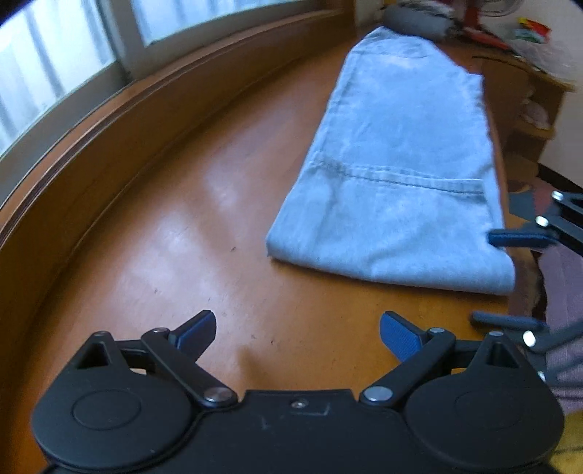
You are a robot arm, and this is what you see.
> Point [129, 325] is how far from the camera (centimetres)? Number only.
18
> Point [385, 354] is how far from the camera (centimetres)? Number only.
16
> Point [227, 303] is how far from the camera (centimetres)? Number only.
19
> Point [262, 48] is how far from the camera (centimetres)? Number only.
41
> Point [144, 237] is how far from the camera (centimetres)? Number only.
24
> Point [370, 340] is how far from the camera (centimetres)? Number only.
17
